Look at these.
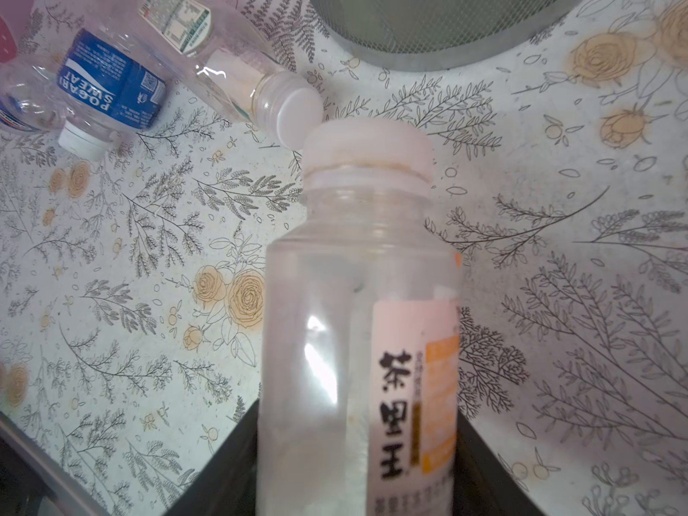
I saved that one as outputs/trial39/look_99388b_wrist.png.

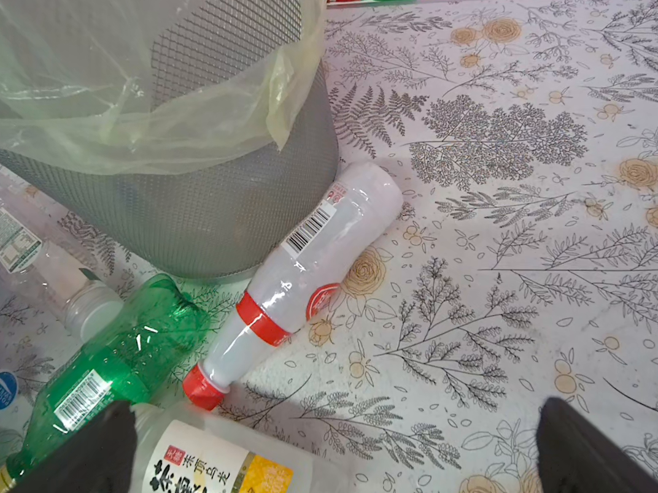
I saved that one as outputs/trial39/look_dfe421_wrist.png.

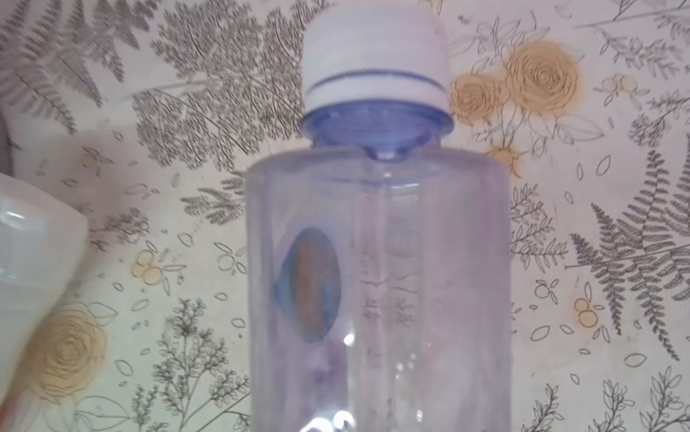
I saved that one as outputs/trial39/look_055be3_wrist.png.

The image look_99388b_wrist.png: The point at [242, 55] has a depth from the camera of 7 inches.
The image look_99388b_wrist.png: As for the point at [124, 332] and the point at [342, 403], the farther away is the point at [124, 332].
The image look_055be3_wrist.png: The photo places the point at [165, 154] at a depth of 9 inches.
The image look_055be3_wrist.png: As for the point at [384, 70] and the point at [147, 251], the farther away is the point at [147, 251].
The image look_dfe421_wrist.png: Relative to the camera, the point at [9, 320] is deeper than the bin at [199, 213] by 5 inches.
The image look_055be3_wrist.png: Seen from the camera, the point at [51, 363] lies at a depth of 8 inches.
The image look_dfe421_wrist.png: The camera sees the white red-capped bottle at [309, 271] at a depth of 12 inches.
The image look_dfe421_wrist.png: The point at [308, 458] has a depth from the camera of 10 inches.
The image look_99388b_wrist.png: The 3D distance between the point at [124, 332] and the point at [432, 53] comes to 12 inches.
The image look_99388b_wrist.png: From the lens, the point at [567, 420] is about 5 inches away.
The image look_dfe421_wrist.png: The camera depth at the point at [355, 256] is 13 inches.
